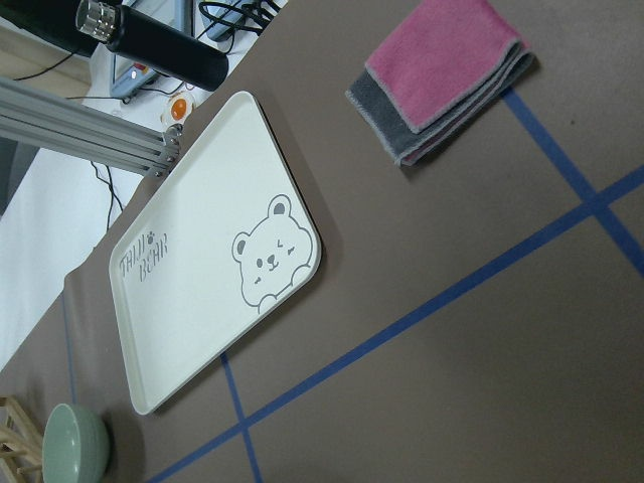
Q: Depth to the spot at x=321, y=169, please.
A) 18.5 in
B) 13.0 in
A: A) 18.5 in
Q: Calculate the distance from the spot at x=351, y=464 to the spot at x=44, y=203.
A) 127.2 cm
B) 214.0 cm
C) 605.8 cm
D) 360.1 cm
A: A) 127.2 cm
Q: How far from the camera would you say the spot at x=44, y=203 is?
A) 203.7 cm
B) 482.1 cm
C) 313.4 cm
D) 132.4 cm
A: D) 132.4 cm
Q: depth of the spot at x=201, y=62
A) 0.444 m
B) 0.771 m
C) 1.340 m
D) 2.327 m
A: B) 0.771 m
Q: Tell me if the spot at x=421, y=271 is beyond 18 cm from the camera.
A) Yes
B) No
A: A) Yes
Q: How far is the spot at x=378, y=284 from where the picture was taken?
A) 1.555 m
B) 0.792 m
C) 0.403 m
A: C) 0.403 m
